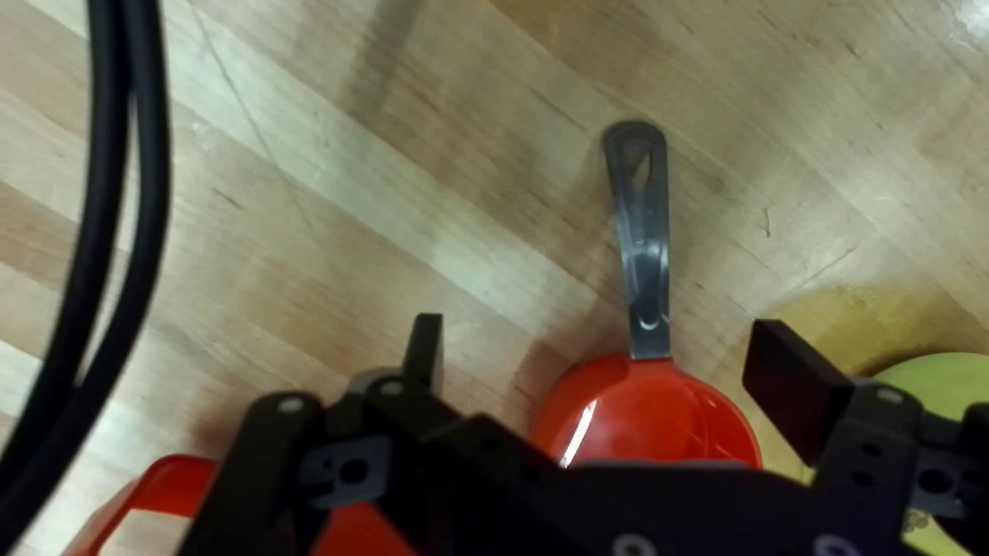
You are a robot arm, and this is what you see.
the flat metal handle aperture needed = 16 mm
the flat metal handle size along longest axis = 77 mm
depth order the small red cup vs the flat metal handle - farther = the small red cup
